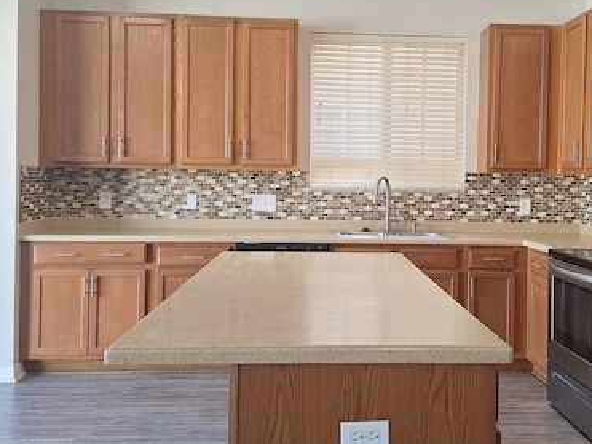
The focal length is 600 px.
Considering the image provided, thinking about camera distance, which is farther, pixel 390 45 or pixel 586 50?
pixel 390 45

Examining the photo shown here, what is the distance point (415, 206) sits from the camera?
15.3 feet

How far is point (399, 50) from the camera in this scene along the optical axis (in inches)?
182

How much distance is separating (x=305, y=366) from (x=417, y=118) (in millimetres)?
3559

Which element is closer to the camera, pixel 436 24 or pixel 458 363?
pixel 458 363

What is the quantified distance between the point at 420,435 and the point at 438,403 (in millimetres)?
87

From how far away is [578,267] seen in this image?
3.11 meters

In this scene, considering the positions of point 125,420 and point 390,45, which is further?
point 390,45

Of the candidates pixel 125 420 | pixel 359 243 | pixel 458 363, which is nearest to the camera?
pixel 458 363

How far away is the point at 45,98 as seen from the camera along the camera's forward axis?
4.28 metres

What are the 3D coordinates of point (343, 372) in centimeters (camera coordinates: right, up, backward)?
(12, -36, -144)

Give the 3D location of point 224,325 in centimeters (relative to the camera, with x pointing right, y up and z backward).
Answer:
(-18, -26, -158)

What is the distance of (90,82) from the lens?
432cm

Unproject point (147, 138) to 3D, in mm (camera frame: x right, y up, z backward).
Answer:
(-1045, 604, -4340)

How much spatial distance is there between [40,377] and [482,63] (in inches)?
152

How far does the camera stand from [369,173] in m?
4.69

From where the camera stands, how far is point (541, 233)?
455 cm

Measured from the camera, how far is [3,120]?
3993 mm

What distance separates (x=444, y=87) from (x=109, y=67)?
2.52m

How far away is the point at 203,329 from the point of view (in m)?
1.54

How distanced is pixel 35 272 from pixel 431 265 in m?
2.65

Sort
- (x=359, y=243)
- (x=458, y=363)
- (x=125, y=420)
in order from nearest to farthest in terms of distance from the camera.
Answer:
(x=458, y=363)
(x=125, y=420)
(x=359, y=243)

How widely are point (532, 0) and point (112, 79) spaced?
3260mm
